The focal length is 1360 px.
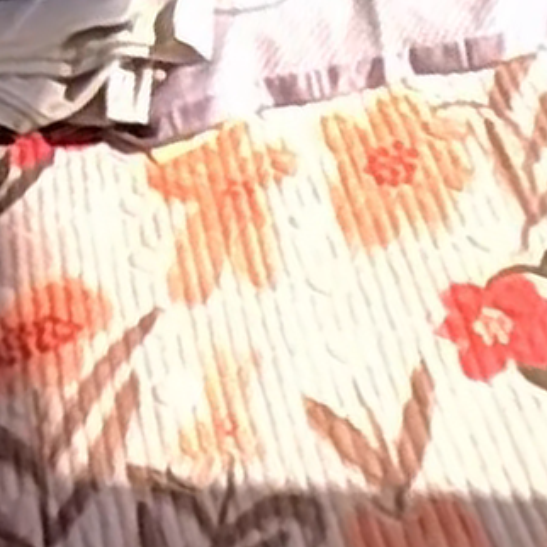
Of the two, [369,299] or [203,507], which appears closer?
[203,507]

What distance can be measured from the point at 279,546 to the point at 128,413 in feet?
0.511

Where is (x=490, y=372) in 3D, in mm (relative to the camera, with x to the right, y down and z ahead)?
(161, 73, 1034)

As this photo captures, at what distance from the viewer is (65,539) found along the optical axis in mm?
971

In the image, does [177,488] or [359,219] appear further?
[359,219]

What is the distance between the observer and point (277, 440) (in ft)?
3.279

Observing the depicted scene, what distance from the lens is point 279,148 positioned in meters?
1.170

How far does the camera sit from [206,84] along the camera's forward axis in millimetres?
1162

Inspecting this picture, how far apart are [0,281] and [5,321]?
41 millimetres

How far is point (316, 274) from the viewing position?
109.1 centimetres

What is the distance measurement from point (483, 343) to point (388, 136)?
22.3 centimetres

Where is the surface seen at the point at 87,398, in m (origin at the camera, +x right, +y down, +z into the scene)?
(-0.140, 0.093, 1.034)

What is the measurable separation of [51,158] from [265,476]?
1.210 feet

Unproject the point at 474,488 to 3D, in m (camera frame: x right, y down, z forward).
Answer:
(0.140, 0.149, 0.978)

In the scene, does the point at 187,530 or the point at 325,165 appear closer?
the point at 187,530

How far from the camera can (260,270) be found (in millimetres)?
1100

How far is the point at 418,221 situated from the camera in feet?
3.670

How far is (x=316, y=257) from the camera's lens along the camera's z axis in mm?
1099

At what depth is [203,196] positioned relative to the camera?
1.146 metres

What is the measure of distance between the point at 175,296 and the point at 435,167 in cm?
24.7

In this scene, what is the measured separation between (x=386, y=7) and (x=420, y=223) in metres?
0.213
